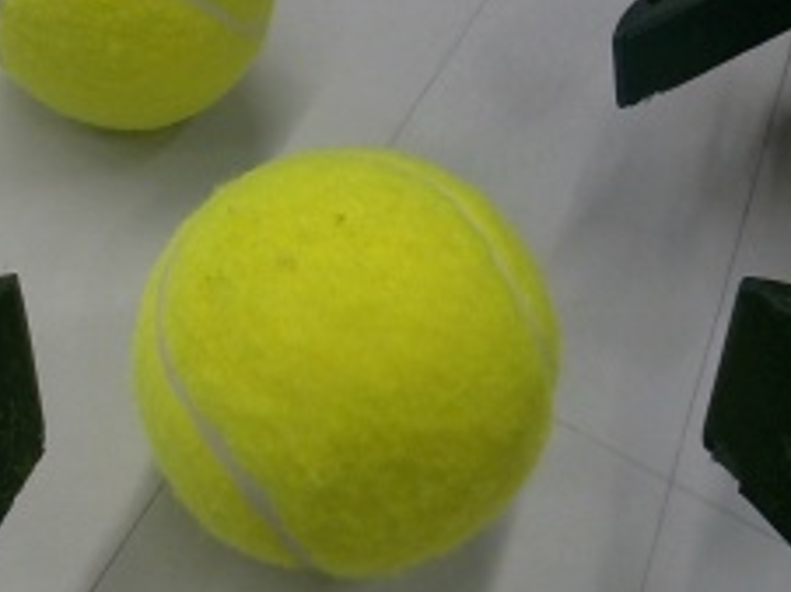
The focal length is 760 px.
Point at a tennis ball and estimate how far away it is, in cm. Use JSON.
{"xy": [348, 338], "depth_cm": 9.2}
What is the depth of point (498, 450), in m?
0.102
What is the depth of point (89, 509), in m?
0.138
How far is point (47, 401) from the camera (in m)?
0.146
